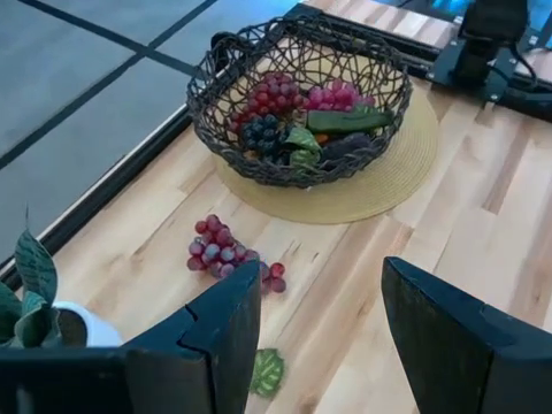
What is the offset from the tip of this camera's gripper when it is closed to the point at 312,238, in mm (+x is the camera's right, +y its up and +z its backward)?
(36, -23, -397)

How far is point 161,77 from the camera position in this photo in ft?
6.679

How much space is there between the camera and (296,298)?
1.515 ft

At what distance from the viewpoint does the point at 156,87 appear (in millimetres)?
1996

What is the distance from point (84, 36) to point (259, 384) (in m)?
2.539

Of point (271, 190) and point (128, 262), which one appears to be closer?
point (128, 262)

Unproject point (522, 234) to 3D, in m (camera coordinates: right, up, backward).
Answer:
(0.329, -0.036, -0.484)

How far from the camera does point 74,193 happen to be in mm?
1643

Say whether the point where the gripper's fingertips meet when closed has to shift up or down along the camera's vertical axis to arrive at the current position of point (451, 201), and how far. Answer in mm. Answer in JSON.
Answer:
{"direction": "up", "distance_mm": 27}

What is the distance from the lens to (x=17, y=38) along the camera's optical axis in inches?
91.64

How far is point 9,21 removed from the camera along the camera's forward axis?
7.994 feet

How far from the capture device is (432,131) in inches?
23.25

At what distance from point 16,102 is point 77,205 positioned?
189.7 centimetres

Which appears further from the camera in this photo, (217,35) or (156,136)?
(217,35)

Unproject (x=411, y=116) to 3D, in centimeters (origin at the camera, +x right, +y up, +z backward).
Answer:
(22.4, 15.0, -61.1)

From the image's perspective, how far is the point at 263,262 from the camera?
0.492 m

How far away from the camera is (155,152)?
605 mm

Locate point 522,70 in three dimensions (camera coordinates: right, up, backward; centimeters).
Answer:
(43.0, 23.8, -63.3)

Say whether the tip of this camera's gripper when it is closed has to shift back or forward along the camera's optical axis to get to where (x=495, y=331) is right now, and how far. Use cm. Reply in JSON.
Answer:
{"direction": "back", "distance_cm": 4.7}

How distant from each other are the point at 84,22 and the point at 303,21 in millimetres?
2233

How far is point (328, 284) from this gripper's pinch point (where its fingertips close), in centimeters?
37.1

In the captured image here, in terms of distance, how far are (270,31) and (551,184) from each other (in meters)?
0.531

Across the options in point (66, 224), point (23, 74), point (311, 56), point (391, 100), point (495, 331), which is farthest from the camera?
point (23, 74)

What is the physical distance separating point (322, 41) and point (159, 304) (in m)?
0.529

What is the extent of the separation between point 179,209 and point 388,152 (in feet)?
1.075

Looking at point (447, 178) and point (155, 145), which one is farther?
point (155, 145)

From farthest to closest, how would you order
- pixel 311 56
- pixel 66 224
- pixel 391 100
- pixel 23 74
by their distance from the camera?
pixel 23 74
pixel 311 56
pixel 391 100
pixel 66 224
